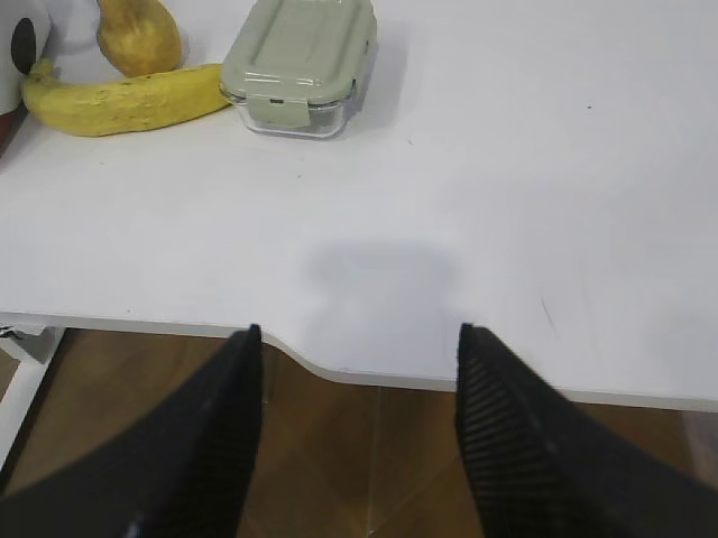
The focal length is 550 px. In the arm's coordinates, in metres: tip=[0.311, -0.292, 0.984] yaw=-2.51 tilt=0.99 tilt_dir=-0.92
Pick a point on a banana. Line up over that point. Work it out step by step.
Banana: pixel (150, 101)
Going straight down, the gripper lands at: (361, 502)
Offset right in the image: about -0.163 m
Offset up in the image: about 0.295 m
Image right, in the arm's axes = (cos(yaw), sin(yaw)) = (cos(-2.51), sin(-2.51)) = (-0.807, -0.590)
Image up, in the arm's axes = (-sin(yaw), cos(yaw)) = (0.590, -0.807)
Move = offset right * image right + offset up * image up = -0.163 * (-0.807, -0.590) + 0.295 * (0.590, -0.807) = (0.306, -0.142) m
New position = tip + move = (0.311, -0.292) + (0.306, -0.142) = (0.617, -0.434) m
Length of the move = sqrt(0.306^2 + (-0.142)^2) = 0.337 m
Already lined up (within 0.02 m)? 0.337 >= 0.02, so no
